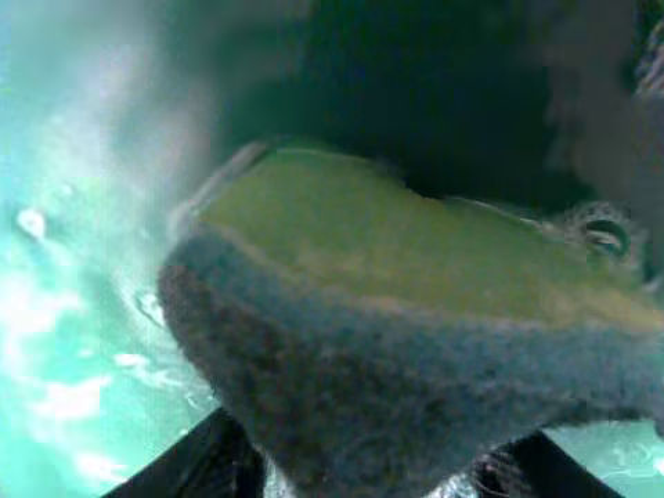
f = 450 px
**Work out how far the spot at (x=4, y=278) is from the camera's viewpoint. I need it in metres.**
Roughly 0.090 metres

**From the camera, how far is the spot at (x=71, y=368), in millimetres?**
Roughly 104 millimetres

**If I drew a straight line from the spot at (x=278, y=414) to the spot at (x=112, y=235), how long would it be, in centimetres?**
Roughly 4.6 centimetres

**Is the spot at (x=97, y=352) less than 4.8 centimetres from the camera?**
Nope

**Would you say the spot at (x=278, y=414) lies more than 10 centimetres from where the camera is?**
Nope

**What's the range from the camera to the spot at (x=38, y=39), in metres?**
Roughly 0.064 metres

